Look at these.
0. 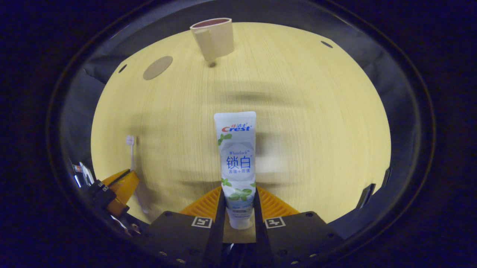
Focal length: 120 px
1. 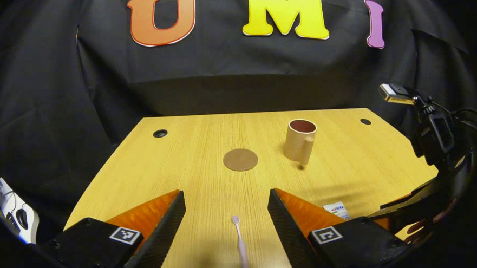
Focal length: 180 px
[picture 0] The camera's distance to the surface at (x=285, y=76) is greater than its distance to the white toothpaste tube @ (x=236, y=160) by five centimetres.
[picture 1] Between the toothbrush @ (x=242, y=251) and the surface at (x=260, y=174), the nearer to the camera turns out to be the toothbrush @ (x=242, y=251).
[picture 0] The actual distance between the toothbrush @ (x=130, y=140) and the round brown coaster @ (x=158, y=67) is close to nineteen centimetres.
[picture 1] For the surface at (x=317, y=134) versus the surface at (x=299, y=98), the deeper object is the surface at (x=299, y=98).
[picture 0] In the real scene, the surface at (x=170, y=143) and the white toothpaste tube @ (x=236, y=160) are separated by ten centimetres, point to point.
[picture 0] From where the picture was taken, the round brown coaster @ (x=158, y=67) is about eighteen centimetres away.
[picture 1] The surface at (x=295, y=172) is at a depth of thirty-nine centimetres.
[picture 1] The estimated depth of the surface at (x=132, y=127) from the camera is seventy-four centimetres.
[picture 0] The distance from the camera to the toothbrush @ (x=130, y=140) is sixteen centimetres.
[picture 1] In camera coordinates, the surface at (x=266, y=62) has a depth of sixty-three centimetres.
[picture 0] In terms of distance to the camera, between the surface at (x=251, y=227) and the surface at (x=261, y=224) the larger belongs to the surface at (x=251, y=227).
